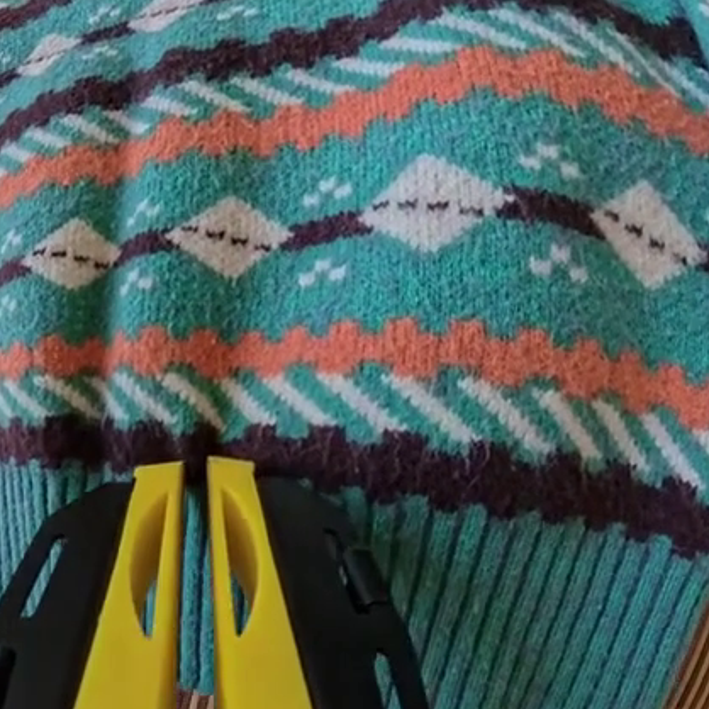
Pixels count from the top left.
A straight line from the point at (531, 351) to the sweater at pixel (323, 160) would be 7 centimetres long.
As the crow flies, the point at (61, 200) to the point at (200, 216) is 5 centimetres.
Relative to the camera, the sweater at pixel (323, 160) sits at a depth of 13 centimetres.
